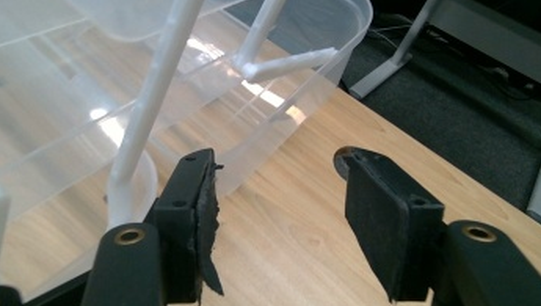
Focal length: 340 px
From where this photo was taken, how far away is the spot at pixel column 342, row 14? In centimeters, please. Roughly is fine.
28 cm
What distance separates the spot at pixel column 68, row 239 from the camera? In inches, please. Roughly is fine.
9 in
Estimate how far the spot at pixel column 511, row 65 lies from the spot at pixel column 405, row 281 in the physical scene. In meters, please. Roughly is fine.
1.62 m
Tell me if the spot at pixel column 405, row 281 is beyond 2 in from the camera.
yes
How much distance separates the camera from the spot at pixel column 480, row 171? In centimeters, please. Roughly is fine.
134 cm
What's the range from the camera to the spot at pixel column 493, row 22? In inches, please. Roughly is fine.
52 in
